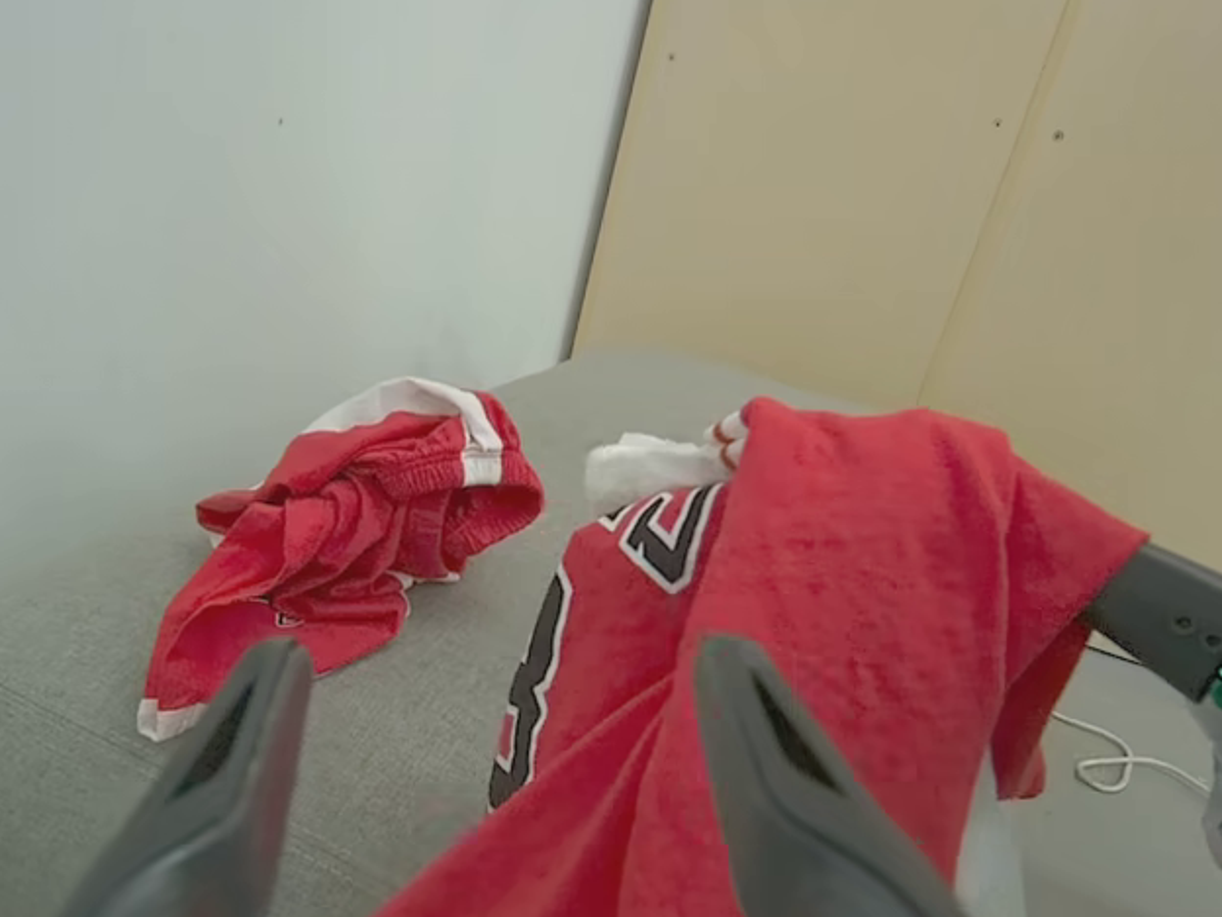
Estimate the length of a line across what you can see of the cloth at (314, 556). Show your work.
True size ≈ 19.4 cm
Opposite edges: (148, 674), (508, 420)
Apparent size = √((508 - 148)² + (674 - 420)²) = 441 px
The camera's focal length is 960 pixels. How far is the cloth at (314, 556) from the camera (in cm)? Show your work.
Depth = focal length × true size / apparent size = 960 × 19.4 / 441 = 42.2 cm
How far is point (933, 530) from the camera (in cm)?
19.7
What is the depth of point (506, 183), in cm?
126.9
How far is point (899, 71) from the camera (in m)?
1.22
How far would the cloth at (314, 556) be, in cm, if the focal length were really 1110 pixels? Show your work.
Depth = focal length × true size / apparent size = 1110 × 19.4 / 441 = 48.8 cm
